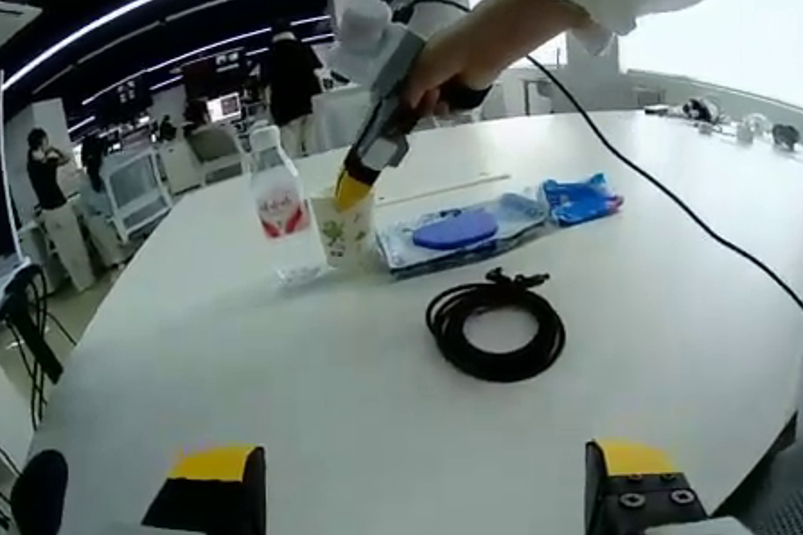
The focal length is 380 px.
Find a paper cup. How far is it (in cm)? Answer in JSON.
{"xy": [344, 230], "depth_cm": 38.8}
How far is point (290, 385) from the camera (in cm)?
28.1
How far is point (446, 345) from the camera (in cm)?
28.8
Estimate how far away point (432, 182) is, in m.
0.664
